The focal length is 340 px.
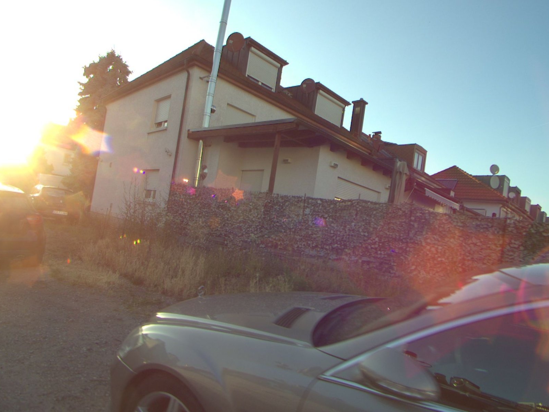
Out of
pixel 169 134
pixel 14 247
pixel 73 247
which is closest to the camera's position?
pixel 14 247

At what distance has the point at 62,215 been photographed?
12.6 m

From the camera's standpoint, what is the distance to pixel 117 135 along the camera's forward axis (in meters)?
15.4

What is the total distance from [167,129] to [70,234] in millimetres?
4688

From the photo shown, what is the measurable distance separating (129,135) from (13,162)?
21.2m

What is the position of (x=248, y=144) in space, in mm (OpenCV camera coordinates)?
(-852, -1849, 10647)

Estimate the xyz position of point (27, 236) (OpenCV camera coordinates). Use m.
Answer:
(-4.10, 0.48, 5.46)

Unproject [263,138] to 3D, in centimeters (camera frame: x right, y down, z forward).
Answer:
(-33, -175, 924)

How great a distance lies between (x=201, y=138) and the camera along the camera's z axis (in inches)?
417

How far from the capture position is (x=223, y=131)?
380 inches

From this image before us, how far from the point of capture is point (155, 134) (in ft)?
41.2

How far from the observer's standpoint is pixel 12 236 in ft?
17.4

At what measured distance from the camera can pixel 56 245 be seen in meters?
9.03

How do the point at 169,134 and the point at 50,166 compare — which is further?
the point at 50,166

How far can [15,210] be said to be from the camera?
5.39 meters

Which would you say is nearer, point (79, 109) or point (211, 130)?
point (211, 130)

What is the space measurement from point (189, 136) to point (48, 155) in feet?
96.7

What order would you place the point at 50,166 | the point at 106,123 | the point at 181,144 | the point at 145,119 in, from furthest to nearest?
the point at 50,166 → the point at 106,123 → the point at 145,119 → the point at 181,144

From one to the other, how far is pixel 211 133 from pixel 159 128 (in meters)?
3.97

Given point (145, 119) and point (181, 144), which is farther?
point (145, 119)

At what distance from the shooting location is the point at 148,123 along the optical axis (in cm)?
1320

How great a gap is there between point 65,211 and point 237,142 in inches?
305

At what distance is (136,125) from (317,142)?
8.86 metres
